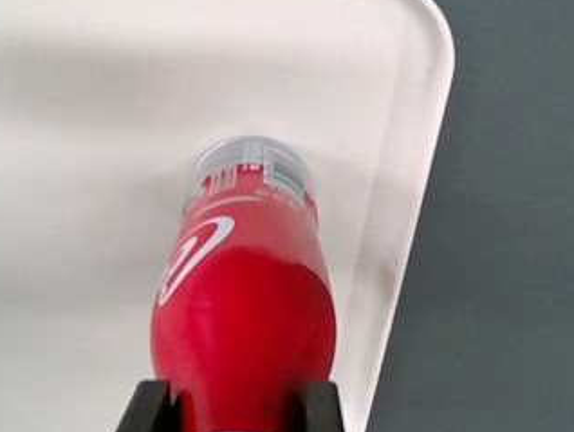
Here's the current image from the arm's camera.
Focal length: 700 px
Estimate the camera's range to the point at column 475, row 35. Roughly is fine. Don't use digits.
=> Twenty-seven centimetres.
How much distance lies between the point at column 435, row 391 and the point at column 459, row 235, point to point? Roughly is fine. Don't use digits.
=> Eight centimetres.
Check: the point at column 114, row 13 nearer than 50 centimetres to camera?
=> Yes.
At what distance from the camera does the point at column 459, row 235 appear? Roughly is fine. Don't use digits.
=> Thirty-one centimetres.
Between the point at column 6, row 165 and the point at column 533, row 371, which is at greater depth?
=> The point at column 533, row 371.
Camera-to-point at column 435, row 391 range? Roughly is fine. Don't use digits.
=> Thirty-four centimetres.
